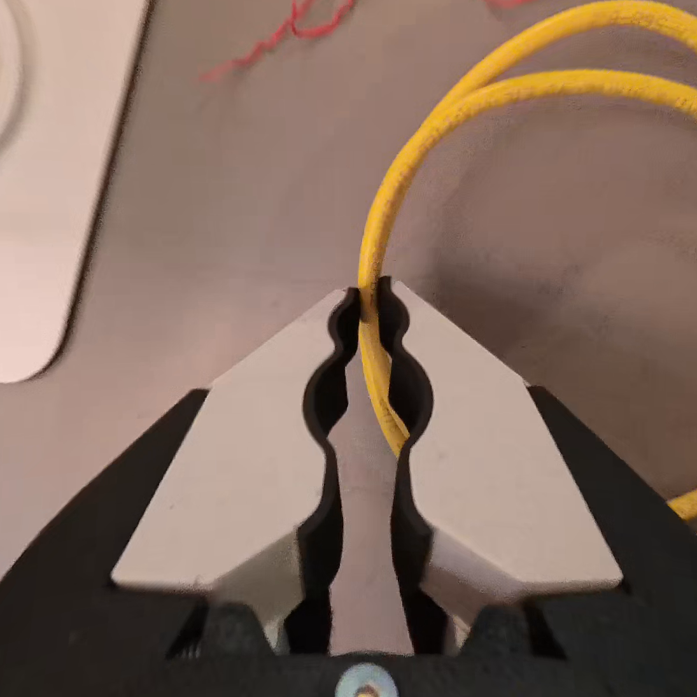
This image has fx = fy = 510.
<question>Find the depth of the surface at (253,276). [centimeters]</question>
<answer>I'd say 19.1cm.</answer>
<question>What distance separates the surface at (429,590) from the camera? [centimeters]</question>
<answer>7.4cm.</answer>
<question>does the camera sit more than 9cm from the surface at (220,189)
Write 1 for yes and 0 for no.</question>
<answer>1</answer>
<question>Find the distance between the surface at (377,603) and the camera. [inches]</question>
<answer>It's roughly 7.2in from the lens.</answer>
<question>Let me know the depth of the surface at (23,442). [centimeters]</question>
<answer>Looks like 22.1cm.</answer>
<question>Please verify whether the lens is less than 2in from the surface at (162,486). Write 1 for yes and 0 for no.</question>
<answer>0</answer>
